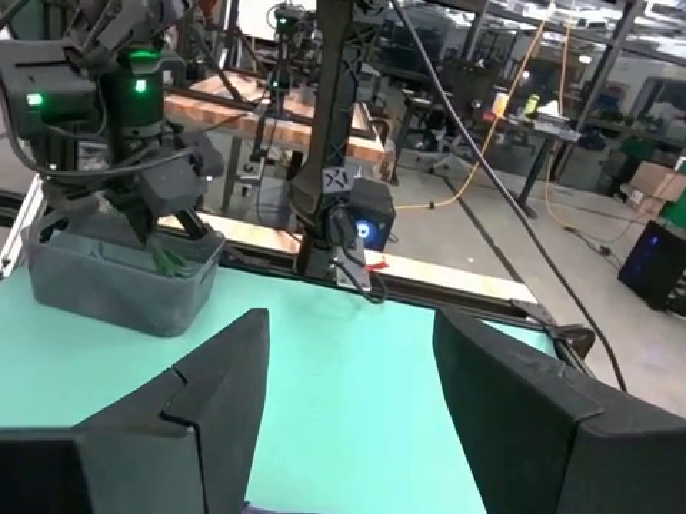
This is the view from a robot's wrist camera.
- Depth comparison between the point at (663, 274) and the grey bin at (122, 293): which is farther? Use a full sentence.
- From the camera's viewpoint, the farther of the point at (663, 274) and the grey bin at (122, 293) is the point at (663, 274).
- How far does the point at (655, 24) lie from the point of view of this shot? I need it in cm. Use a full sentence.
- The camera is separated from the point at (655, 24) by 390 cm.
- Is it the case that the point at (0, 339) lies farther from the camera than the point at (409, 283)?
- no
